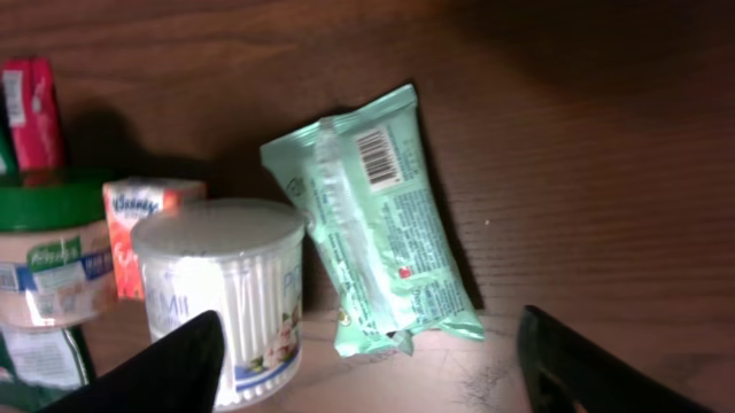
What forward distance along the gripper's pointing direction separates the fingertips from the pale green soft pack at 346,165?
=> Around 4.0 in
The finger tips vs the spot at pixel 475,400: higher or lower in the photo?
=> Higher
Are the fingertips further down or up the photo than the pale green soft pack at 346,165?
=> Down
